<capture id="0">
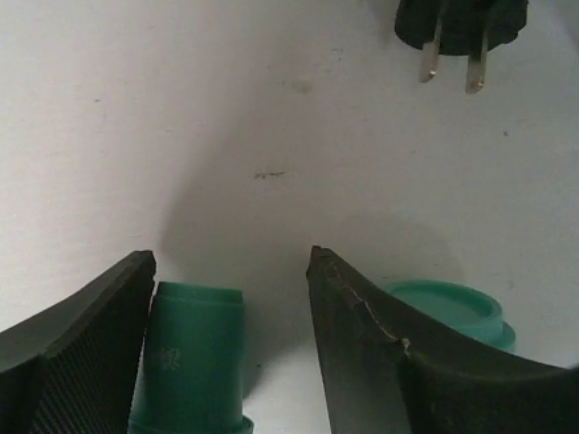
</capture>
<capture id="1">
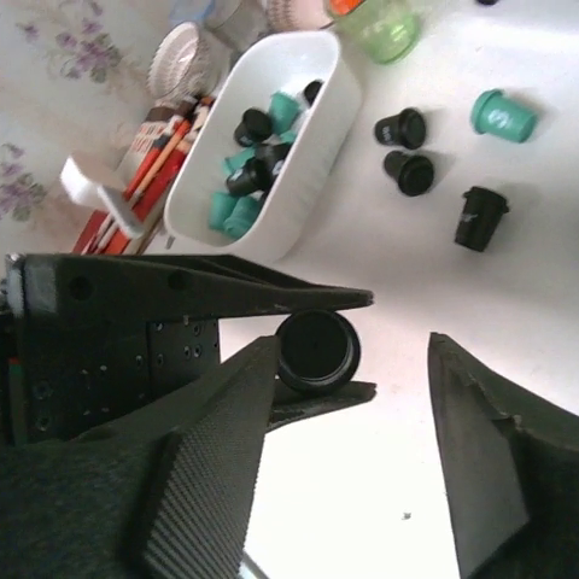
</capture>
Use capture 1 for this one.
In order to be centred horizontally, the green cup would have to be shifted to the left.
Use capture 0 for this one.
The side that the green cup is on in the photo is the left.
